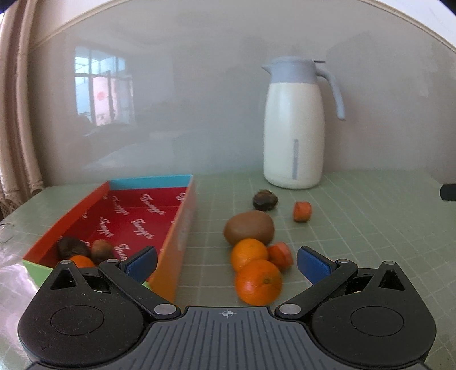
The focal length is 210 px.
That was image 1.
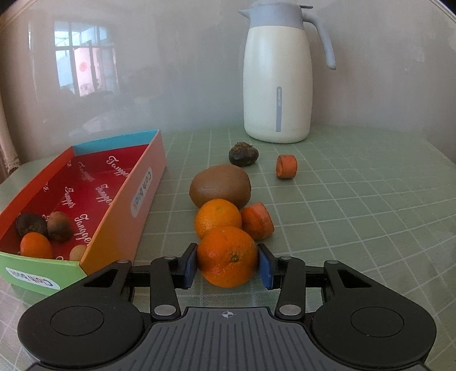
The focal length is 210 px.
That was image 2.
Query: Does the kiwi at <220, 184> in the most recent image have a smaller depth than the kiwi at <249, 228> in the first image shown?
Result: Yes.
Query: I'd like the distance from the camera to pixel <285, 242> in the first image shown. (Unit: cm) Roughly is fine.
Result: Approx. 27 cm.
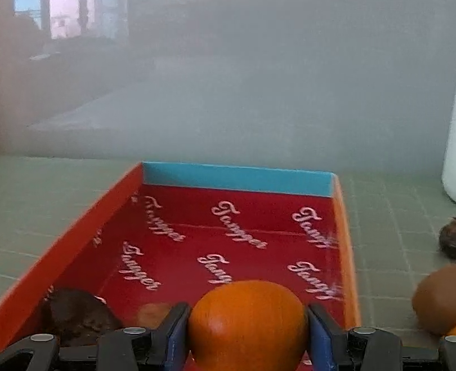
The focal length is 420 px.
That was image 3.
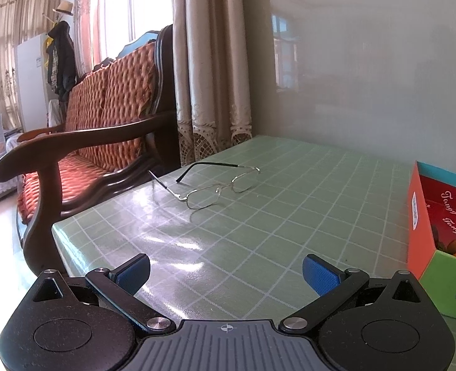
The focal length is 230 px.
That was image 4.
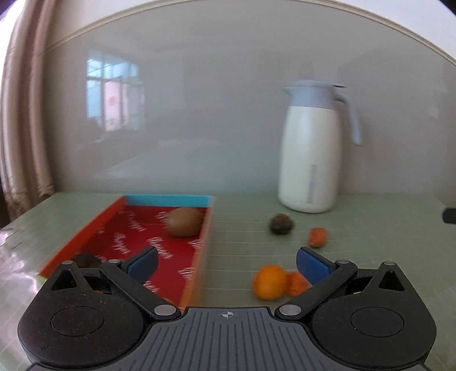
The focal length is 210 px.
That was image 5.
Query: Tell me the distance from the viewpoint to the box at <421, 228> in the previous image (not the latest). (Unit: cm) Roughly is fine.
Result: Approx. 16 cm.
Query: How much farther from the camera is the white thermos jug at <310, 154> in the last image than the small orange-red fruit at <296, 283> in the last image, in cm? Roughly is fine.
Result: Approx. 17 cm.
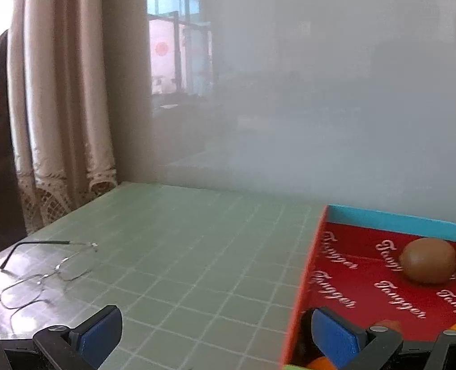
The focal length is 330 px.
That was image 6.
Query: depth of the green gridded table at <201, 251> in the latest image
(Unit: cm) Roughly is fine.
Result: Approx. 38 cm.
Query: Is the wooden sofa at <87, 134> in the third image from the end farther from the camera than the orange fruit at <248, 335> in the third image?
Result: Yes.
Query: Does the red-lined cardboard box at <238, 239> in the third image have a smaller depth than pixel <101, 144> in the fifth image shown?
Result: Yes.
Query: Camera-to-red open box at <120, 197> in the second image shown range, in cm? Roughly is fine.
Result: Approx. 15 cm.
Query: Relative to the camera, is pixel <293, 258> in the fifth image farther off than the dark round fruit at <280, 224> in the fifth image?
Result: No.
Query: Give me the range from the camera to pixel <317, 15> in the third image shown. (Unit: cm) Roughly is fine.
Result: Approx. 47 cm.
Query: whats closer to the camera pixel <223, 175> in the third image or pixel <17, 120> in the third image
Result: Pixel <223, 175> in the third image.
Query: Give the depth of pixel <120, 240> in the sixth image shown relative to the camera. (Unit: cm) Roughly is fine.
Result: Approx. 40 cm.
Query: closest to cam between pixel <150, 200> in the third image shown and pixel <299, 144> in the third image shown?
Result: Pixel <150, 200> in the third image shown.
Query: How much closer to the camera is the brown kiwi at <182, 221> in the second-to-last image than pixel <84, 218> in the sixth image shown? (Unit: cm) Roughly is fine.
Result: 15 cm.
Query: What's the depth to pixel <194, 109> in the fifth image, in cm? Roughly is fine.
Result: Approx. 49 cm.
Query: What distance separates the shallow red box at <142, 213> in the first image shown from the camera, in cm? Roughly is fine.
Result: Approx. 35 cm.
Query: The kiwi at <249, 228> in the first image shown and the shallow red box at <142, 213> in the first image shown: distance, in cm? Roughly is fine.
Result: Approx. 20 cm.
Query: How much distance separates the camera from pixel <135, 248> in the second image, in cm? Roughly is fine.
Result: Approx. 18 cm.
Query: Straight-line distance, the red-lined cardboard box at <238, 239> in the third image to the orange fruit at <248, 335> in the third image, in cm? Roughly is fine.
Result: Approx. 23 cm.
